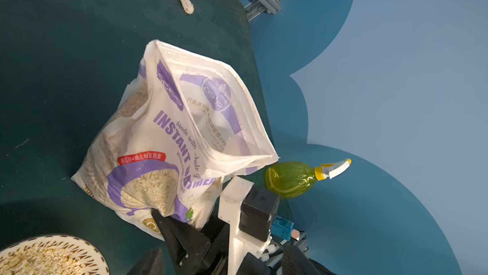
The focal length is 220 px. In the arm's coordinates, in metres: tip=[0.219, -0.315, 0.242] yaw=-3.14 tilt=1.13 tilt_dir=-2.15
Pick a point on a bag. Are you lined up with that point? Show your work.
Bag: pixel (172, 132)
Going straight down, the gripper lands at: (80, 234)
Error right in the image ~ 0.007 m
Error up in the image ~ 0.066 m
Image right, in the arm's axes = (cos(yaw), sin(yaw)) = (cos(-3.14), sin(-3.14)) = (-1.000, -0.002)
Image up, in the arm's axes = (-sin(yaw), cos(yaw)) = (0.002, -1.000)
Move = error right * image right + error up * image up = 0.007 * (-1.000, -0.002) + 0.066 * (0.002, -1.000) = (-0.007, -0.066) m
New position = tip + move = (0.219, -0.315) + (-0.007, -0.066) = (0.212, -0.381) m
Distance to move = sqrt((-0.007)**2 + (-0.066)**2) = 0.066 m
Lined up (within 0.02 m)? 0.066 >= 0.02, so no
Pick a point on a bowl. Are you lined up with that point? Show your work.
Bowl: pixel (76, 245)
Going straight down, the gripper lands at: (80, 234)
Error right in the image ~ -0.001 m
Error up in the image ~ -0.009 m
Image right, in the arm's axes = (cos(yaw), sin(yaw)) = (cos(-3.14), sin(-3.14)) = (-1.000, -0.002)
Image up, in the arm's axes = (-sin(yaw), cos(yaw)) = (0.002, -1.000)
Move = error right * image right + error up * image up = -0.001 * (-1.000, -0.002) + (-0.009) * (0.002, -1.000) = (0.001, 0.009) m
New position = tip + move = (0.219, -0.315) + (0.001, 0.009) = (0.220, -0.306) m
Distance to move = sqrt(0.001**2 + 0.009**2) = 0.009 m
Lined up (within 0.02 m)? 0.009 < 0.02, so yes
